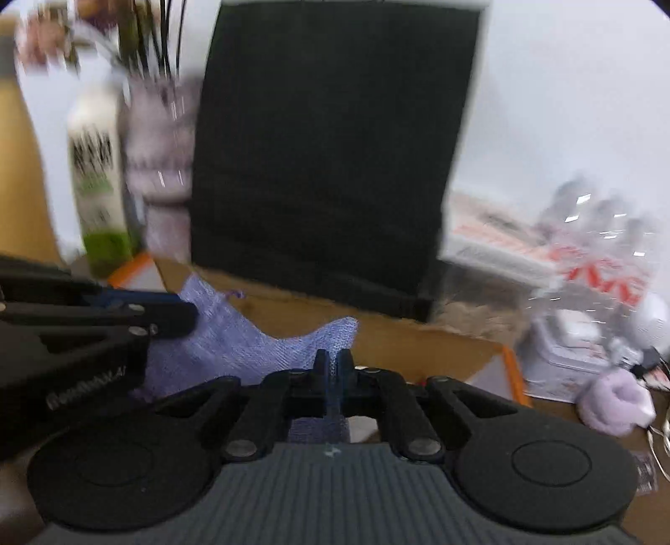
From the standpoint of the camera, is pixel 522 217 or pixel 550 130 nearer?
pixel 550 130

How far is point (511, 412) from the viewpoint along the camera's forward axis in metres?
0.067

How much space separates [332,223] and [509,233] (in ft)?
0.494

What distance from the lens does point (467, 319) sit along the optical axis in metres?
0.255

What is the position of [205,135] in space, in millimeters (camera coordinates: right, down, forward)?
(-123, -138, 254)

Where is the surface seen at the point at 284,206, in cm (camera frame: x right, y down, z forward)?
(-4.4, -6.5, 26.5)

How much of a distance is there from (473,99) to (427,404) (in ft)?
1.020

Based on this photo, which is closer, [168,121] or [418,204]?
[418,204]

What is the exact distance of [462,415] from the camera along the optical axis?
65mm

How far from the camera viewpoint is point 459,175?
30.7 cm

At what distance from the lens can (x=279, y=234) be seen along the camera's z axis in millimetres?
279

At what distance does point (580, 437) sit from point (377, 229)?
8.44 inches

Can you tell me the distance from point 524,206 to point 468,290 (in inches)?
5.79

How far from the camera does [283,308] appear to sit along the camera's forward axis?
0.792ft

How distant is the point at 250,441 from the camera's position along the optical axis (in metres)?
0.057

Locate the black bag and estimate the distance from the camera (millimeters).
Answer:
(331,159), 233 millimeters

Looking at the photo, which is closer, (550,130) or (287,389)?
(287,389)

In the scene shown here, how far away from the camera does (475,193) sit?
0.310 meters
